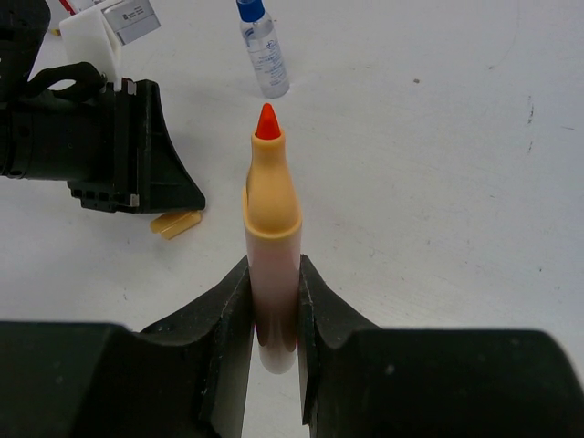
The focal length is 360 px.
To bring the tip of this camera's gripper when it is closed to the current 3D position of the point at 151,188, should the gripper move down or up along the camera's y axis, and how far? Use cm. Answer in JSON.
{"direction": "up", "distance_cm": 4.5}

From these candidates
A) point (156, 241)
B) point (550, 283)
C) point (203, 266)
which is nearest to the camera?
point (550, 283)

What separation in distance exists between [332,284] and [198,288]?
0.119m

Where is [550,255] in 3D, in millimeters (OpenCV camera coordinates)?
(198, 24, 271)

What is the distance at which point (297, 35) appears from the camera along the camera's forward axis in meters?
0.437

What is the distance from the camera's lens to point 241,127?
0.390 metres

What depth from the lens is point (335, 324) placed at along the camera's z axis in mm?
79

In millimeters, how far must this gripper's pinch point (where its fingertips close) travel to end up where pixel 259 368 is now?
162

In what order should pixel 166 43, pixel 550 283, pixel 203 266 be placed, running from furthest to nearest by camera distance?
pixel 166 43
pixel 203 266
pixel 550 283

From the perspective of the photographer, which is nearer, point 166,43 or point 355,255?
point 355,255

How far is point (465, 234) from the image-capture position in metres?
0.291

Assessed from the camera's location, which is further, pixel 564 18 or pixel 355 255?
pixel 564 18

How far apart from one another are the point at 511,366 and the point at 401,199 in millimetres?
296

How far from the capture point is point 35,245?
0.375 m

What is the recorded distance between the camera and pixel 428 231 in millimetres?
298

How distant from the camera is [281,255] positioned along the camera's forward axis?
0.095m

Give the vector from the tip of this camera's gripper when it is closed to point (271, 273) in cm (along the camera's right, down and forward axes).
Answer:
(0.0, -0.3, -4.9)

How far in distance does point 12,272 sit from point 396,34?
0.490 m

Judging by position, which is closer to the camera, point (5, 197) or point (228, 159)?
point (228, 159)

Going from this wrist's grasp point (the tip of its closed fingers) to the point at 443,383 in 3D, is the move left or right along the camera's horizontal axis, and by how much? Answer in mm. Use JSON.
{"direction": "right", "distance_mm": 20}

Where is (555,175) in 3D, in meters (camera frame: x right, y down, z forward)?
(0.221, -0.041, 0.297)

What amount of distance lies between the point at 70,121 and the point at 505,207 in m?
0.332

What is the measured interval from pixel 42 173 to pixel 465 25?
1.415ft

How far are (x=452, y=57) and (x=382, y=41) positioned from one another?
0.258ft

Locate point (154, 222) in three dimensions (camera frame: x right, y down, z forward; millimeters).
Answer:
(-130, -2, 337)

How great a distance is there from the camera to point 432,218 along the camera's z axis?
302mm

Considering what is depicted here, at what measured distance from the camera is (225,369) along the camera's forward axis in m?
0.069
